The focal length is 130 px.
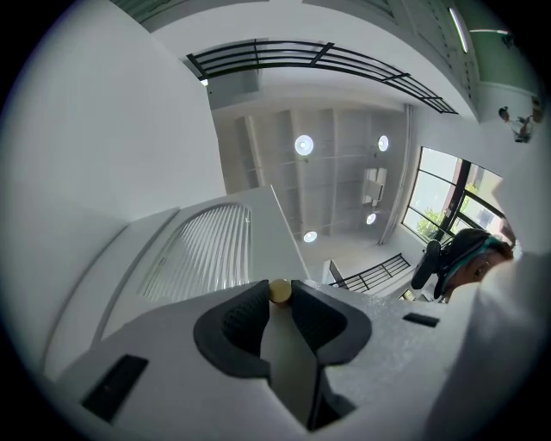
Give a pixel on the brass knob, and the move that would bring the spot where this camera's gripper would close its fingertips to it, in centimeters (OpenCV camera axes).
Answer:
(281, 291), offset (-0.6, 0.9, -0.9)

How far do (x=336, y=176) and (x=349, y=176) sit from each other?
59.7cm

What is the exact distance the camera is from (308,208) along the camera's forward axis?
525.9cm

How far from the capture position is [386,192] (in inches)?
179.78

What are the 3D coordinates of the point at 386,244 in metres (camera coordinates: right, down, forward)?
(5.458, 1.373, 5.417)

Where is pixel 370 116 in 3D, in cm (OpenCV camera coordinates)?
(319.7, -350.0, 325.7)

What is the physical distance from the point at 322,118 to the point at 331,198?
3018 mm

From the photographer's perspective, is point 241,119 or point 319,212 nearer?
point 241,119

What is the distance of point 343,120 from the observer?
3.402m

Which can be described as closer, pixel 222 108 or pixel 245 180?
pixel 222 108

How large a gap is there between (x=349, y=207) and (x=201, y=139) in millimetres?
5825

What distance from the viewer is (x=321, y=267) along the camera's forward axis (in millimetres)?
5945

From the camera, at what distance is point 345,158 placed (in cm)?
418.2

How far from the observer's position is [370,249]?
561.6cm

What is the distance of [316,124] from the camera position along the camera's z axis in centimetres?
358.0

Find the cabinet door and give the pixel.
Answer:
[207,251]

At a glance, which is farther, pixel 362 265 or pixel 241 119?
pixel 362 265

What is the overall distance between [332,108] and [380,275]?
6259 mm

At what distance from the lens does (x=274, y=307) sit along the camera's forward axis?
0.350 feet
